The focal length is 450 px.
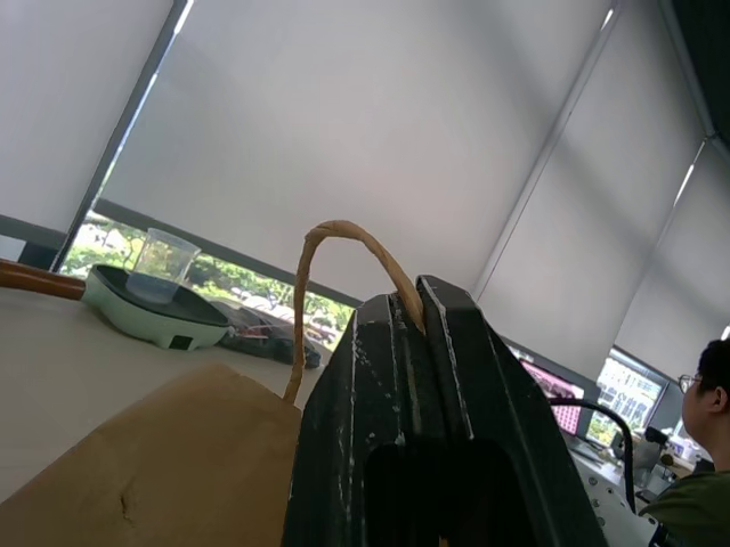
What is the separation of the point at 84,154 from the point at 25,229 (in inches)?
6.10

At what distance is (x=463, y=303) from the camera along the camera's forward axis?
77mm

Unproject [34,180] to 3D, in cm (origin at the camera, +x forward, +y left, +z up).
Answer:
(71.6, 53.2, 14.8)

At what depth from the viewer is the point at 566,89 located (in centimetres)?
157.5

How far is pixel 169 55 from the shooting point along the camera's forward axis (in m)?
0.829

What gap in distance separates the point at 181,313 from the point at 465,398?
2.167 feet

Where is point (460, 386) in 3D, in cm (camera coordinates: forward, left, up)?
(6.1, -1.3, -1.6)

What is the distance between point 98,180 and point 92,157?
0.041m

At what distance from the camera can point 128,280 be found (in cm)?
63.9

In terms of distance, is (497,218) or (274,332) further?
(497,218)

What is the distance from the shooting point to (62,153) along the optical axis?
2.395ft

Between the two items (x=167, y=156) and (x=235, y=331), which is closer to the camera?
(x=235, y=331)

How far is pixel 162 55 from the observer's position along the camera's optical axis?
2.619ft

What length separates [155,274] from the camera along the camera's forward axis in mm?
644

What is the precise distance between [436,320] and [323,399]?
2.2cm

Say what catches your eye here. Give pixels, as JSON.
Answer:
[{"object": "seated person", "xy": [699, 505]}]

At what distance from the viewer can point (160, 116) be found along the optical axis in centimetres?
85.2

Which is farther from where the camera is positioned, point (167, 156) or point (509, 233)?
point (509, 233)
